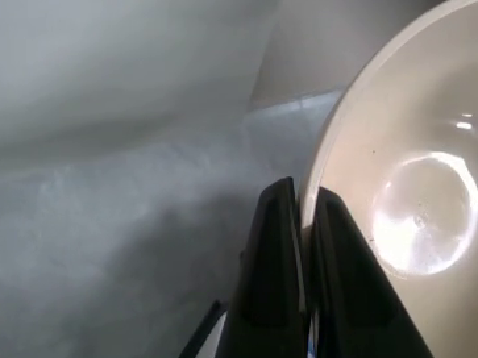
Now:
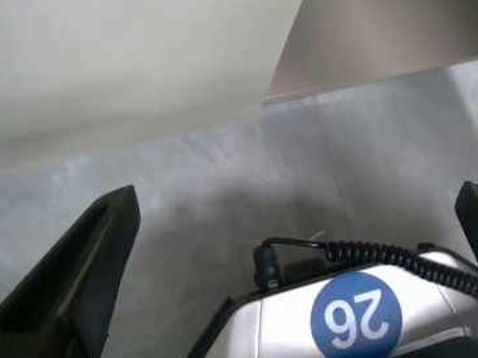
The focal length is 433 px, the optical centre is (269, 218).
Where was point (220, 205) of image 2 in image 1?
[209, 211]
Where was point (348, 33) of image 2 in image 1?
[330, 38]
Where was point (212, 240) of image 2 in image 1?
[202, 245]
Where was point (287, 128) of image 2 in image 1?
[273, 133]
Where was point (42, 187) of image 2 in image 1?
[30, 197]
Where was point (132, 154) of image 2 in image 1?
[119, 162]
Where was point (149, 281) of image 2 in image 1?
[139, 288]
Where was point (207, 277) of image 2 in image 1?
[197, 282]
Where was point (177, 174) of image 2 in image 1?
[165, 181]
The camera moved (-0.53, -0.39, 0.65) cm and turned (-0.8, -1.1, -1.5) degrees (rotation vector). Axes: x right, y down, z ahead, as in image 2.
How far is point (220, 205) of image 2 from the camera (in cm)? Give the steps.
In image 1: (209, 211)
Lens distortion: small
Corrected for the turn = (209, 211) rotated by (0.8, 1.1, 1.5) degrees = (218, 204)
Parallax in x = 218 - 220 = -2 px, too small to triangulate
Depth: about 67.0 cm
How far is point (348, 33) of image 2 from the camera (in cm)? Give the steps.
In image 1: (330, 38)
Lens distortion: small
Corrected for the turn = (330, 38) rotated by (0.8, 1.1, 1.5) degrees = (344, 32)
Parallax in x = 344 - 348 = -4 px, too small to triangulate
Depth: about 60.9 cm
